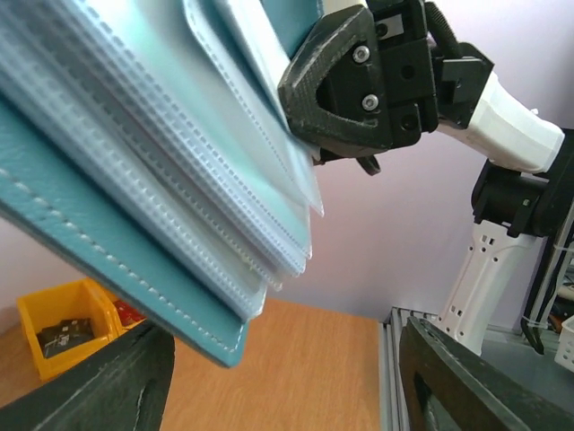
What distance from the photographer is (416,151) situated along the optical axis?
71.4 centimetres

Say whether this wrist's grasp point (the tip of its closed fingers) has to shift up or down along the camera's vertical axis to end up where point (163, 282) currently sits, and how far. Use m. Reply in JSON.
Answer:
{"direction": "up", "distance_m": 0.021}

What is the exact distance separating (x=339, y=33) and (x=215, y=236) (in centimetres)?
10.7

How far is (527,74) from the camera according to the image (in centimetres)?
62.9

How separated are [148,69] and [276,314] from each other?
30.50 inches

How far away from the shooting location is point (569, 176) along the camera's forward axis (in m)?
0.387

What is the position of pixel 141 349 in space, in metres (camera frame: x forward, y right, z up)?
(0.075, -0.031, -0.029)

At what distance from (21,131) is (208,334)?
49 mm

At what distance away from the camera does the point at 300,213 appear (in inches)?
4.05

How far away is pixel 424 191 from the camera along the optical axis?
0.736 m

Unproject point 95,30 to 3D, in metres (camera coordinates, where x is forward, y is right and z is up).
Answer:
(0.047, -0.026, 0.025)

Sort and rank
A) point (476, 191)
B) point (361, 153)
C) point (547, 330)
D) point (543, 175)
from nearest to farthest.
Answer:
point (361, 153), point (543, 175), point (476, 191), point (547, 330)

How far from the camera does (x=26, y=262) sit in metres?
0.687

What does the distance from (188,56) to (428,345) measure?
0.077 meters

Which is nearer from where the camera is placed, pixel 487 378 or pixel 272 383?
pixel 487 378

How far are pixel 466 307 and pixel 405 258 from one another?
337 mm

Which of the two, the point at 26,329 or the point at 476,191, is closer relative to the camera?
the point at 476,191

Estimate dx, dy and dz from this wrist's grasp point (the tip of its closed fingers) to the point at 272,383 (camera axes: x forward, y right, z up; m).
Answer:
(0.507, -0.021, -0.261)

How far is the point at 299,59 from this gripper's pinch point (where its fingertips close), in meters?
0.093

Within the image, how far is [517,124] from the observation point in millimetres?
343

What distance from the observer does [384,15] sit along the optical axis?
17.4cm

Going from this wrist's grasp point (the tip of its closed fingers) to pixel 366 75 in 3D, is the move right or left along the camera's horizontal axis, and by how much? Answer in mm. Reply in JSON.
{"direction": "right", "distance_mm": 37}

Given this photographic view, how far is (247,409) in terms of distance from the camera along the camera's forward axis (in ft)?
1.806

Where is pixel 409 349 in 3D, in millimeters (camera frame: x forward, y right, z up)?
(86, 31, -34)

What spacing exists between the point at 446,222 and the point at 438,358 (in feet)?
2.461

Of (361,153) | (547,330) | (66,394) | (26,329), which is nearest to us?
(66,394)

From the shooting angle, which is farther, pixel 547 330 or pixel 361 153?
pixel 547 330
